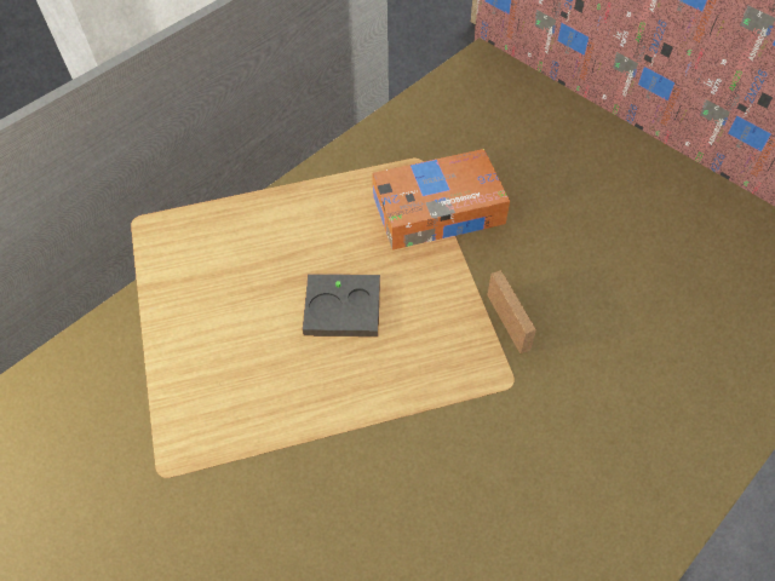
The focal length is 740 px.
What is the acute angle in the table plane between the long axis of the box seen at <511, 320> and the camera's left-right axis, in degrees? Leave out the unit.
69

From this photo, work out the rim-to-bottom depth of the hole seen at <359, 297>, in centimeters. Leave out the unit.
0.6

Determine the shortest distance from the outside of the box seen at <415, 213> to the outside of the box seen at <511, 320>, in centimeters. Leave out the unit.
11.1

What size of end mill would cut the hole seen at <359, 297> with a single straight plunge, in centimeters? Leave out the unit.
3.1

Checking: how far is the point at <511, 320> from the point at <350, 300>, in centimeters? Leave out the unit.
22.1

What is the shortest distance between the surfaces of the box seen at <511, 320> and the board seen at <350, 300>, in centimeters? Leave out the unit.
15.1

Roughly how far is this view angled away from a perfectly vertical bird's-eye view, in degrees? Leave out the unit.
34

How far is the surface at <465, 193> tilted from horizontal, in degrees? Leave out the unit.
0

